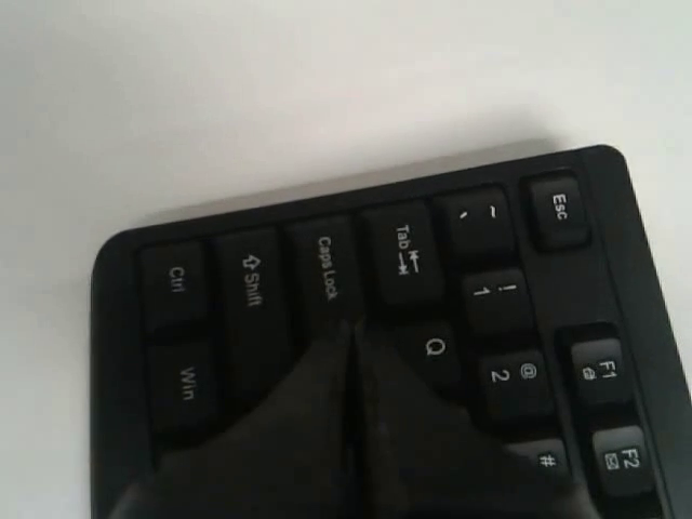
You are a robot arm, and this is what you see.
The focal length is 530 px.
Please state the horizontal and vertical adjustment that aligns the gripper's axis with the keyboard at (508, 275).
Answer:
Shift 0.037 m to the right and 0.022 m up.
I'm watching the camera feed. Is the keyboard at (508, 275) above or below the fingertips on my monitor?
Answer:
In the image, the keyboard at (508, 275) is above the fingertips.
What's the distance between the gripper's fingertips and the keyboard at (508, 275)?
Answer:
The gap is 0.045 m.
